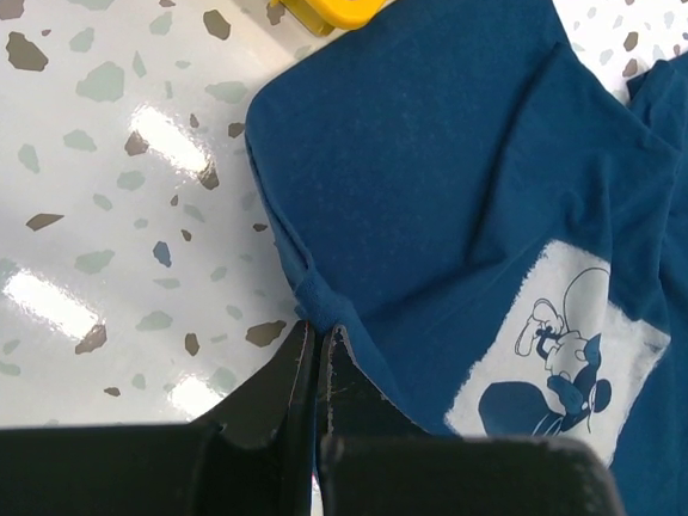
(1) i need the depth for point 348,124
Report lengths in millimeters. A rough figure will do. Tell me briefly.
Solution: Roughly 315 millimetres from the viewpoint.
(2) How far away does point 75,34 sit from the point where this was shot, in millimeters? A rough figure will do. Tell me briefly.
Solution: Around 262 millimetres.
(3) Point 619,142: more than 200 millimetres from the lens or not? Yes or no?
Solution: Yes.
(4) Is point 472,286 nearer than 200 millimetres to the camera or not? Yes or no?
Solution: No.
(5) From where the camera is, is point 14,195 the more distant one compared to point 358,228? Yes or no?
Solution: No.
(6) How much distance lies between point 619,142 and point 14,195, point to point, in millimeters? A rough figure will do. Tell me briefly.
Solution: My estimate is 422 millimetres.
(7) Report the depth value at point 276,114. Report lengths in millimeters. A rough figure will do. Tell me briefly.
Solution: Maybe 296 millimetres.
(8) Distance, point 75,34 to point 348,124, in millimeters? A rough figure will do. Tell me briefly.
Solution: Looks like 168 millimetres.
